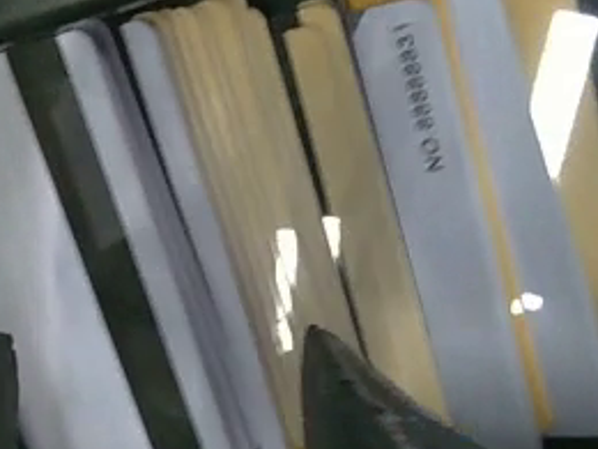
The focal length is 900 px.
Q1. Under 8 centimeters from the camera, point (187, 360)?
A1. nope

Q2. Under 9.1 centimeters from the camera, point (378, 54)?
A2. nope

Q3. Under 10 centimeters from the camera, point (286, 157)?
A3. nope

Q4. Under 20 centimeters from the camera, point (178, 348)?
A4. yep

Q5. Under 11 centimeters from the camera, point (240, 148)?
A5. nope

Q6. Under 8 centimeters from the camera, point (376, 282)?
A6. nope

